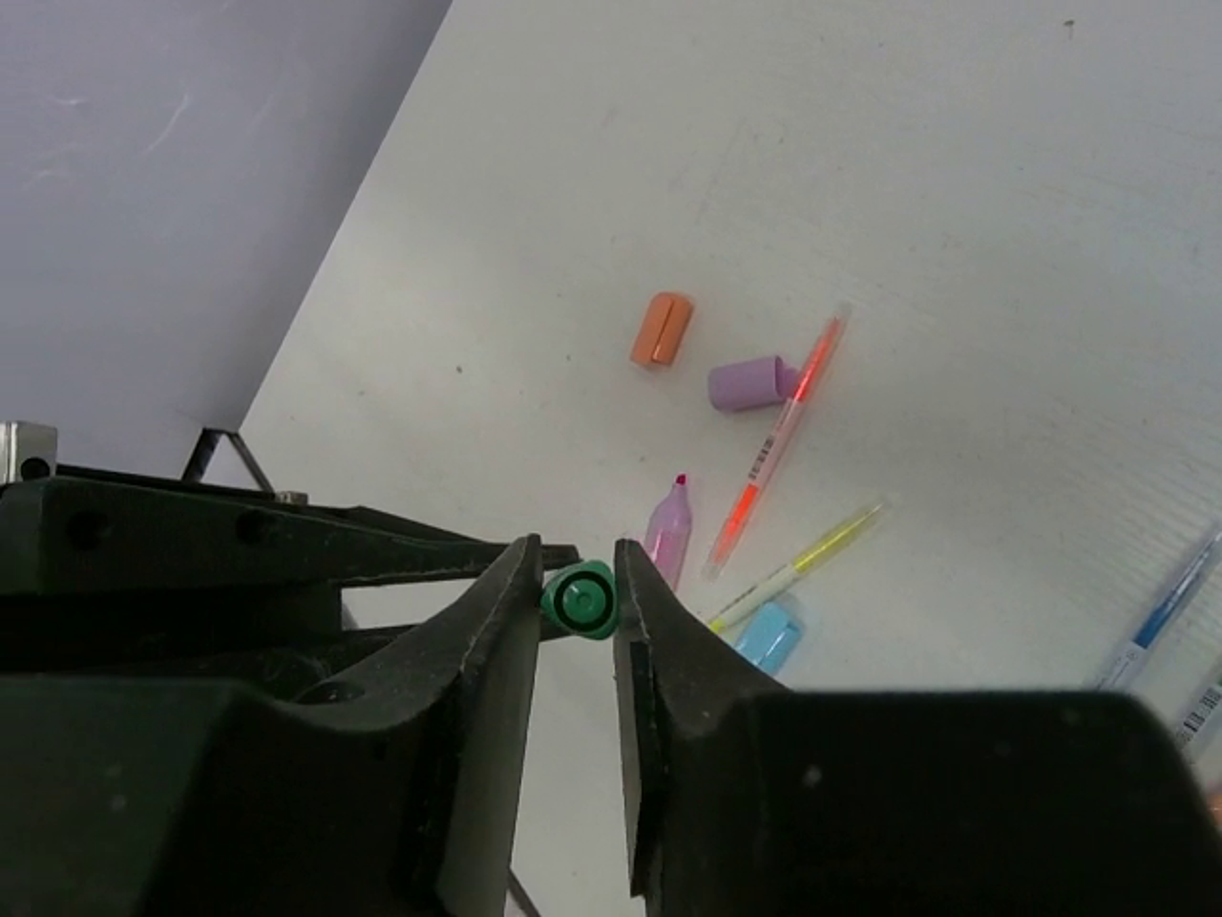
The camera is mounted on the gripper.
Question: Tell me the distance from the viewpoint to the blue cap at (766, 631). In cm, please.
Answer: 36.0 cm.

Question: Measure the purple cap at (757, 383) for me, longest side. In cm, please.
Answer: 4.7 cm.

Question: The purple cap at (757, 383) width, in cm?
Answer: 2.4 cm.

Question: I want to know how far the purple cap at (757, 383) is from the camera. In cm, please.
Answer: 38.6 cm.

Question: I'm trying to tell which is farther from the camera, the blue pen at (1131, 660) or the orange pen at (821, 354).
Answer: The orange pen.

